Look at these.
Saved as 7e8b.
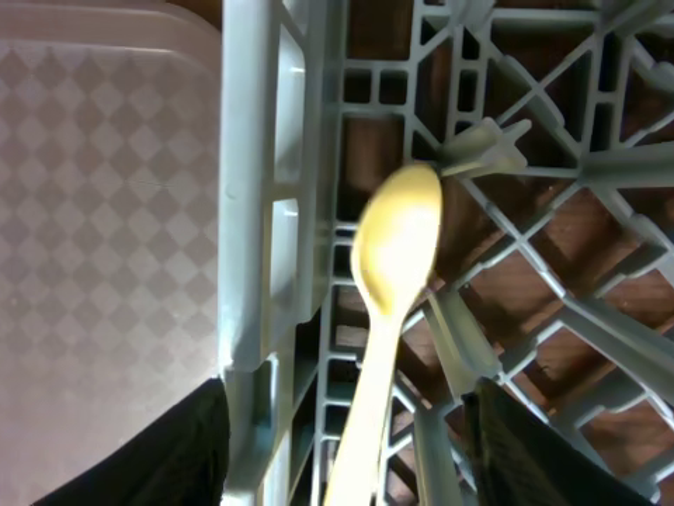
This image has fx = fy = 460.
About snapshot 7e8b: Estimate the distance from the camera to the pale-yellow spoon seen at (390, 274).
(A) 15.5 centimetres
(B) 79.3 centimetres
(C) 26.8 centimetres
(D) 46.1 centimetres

A

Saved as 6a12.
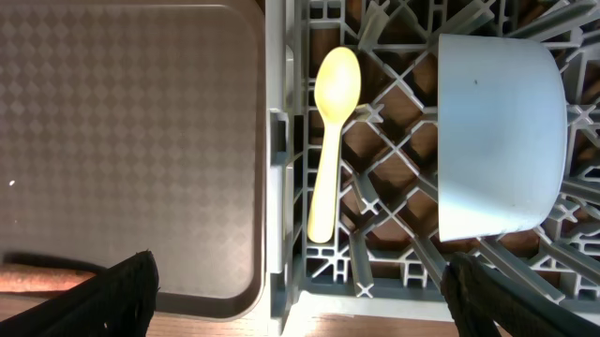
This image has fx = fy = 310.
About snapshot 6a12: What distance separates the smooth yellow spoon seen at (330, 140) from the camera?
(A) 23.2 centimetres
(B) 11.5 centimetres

A

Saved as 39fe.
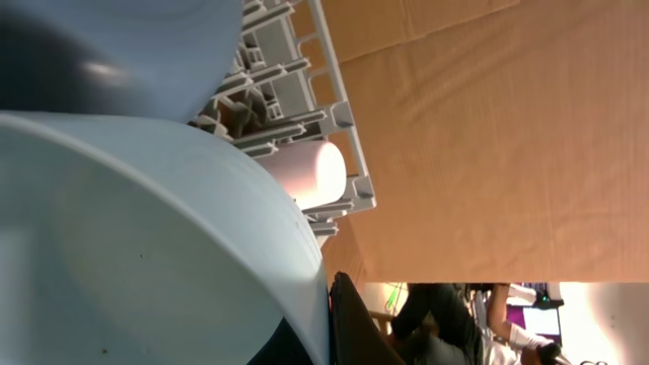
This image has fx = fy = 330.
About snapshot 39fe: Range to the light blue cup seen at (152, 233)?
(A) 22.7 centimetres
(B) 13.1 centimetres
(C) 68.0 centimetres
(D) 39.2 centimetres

B

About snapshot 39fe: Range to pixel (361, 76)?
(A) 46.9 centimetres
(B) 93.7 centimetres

A

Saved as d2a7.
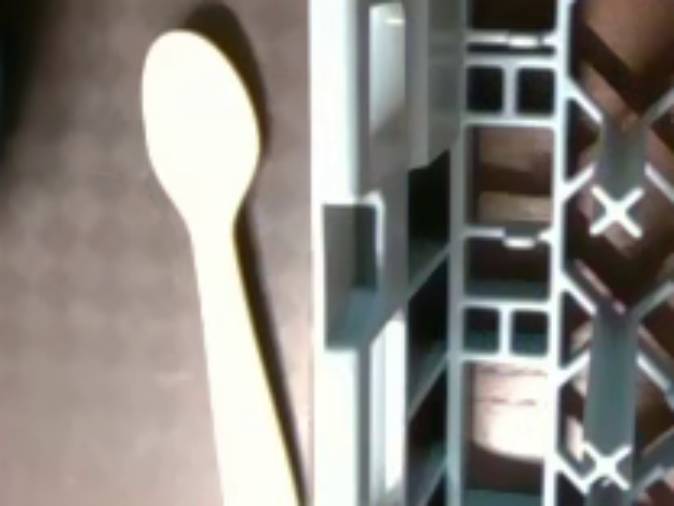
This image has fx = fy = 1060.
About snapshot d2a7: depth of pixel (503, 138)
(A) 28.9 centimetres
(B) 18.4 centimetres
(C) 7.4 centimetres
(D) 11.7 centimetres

A

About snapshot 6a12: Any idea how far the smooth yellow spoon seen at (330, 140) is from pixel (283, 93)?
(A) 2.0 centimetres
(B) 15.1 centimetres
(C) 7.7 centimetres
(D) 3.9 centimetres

C

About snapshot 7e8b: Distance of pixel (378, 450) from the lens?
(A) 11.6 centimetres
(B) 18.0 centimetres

B

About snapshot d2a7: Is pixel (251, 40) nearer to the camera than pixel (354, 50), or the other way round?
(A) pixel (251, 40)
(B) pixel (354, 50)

B

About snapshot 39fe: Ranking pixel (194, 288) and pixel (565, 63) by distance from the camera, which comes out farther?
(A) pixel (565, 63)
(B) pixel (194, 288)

A

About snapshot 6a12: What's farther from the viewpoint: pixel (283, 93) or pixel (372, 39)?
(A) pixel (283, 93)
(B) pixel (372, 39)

B

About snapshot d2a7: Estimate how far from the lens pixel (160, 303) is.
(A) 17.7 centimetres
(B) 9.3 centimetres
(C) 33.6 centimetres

C

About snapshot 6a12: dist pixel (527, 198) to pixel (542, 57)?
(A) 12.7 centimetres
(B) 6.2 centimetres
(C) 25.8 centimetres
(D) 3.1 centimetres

B

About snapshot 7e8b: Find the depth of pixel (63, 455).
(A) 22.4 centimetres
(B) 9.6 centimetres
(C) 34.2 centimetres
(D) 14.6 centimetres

A

